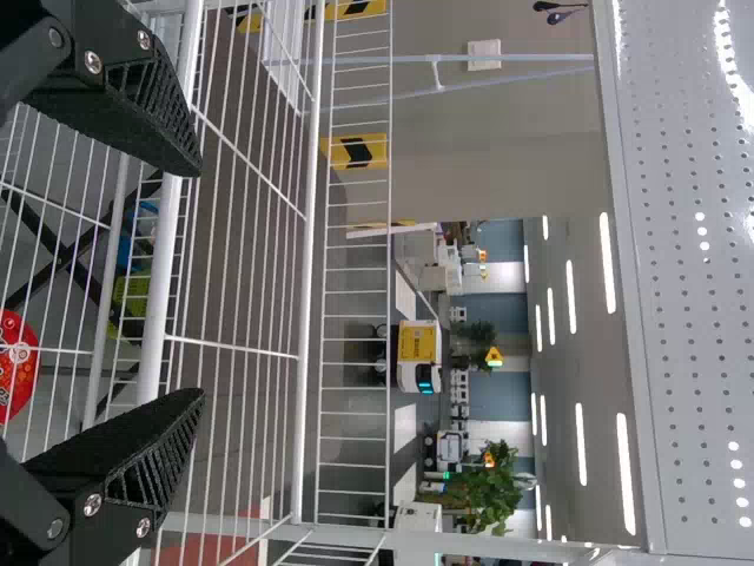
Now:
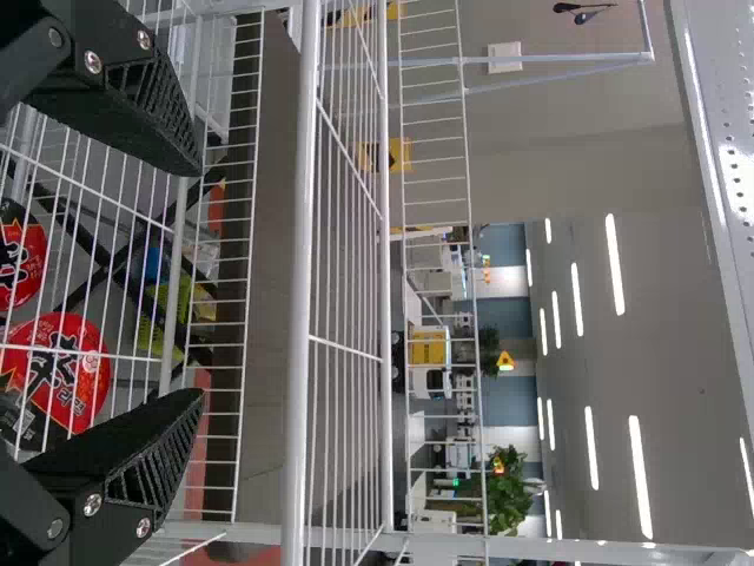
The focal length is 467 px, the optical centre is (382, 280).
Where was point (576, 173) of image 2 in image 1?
[573, 171]
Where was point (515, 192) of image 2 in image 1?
[512, 189]
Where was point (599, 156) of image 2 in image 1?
[596, 154]
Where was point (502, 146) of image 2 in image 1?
[499, 142]
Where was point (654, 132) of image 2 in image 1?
hidden
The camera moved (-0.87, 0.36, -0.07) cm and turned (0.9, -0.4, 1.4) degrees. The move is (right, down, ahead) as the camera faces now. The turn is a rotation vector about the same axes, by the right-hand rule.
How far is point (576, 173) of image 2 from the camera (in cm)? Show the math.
Same point in image 1: (573, 171)
Lens distortion: small
Corrected for the turn = (573, 171) rotated by (-0.9, 0.4, -1.4) degrees = (573, 174)
Parallax in x = 573 - 576 = -3 px, too small to triangulate
Depth: about 178.3 cm
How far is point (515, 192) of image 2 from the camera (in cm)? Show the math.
Same point in image 1: (512, 189)
Lens distortion: small
Corrected for the turn = (512, 189) rotated by (-0.9, 0.4, -1.4) degrees = (513, 193)
Parallax in x = 513 - 515 = -2 px, too small to triangulate
Depth: about 194.4 cm
